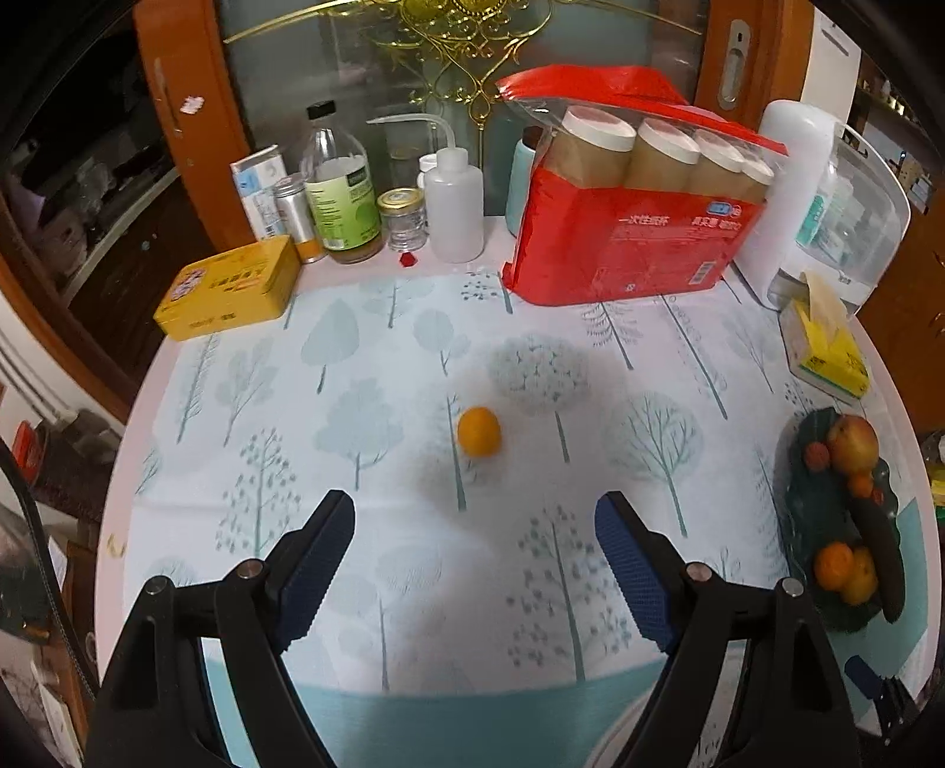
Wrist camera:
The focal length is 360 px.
Is the small orange fruit at <478, 431> small enough across to fit a 0.68 inches opening?
a: Yes b: No
Answer: b
closer one? the small orange fruit at <478, 431> / the yellow tin at <230, 298>
a: the yellow tin b: the small orange fruit
Answer: b
